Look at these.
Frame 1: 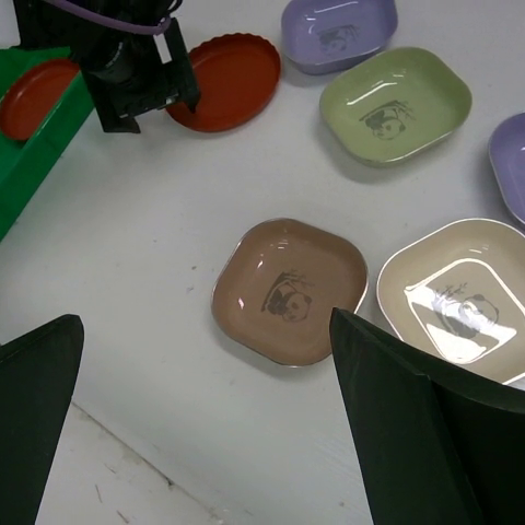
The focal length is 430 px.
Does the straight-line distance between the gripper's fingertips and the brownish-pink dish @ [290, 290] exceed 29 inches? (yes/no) No.
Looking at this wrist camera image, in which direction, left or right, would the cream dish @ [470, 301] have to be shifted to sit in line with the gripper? left
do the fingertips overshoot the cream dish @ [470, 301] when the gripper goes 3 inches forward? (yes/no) No.
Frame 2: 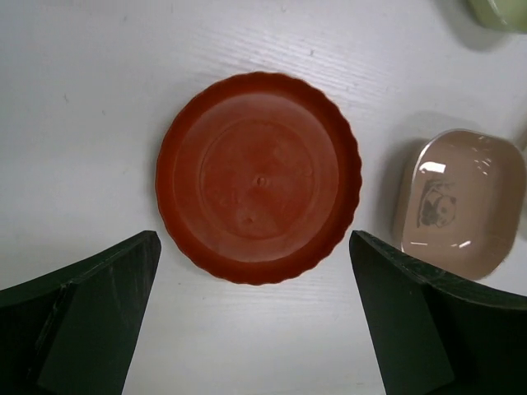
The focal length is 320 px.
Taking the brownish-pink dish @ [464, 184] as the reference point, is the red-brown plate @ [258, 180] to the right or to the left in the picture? left
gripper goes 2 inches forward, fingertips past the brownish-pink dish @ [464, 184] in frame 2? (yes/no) No.
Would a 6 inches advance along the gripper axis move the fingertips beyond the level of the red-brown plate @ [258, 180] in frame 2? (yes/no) Yes.
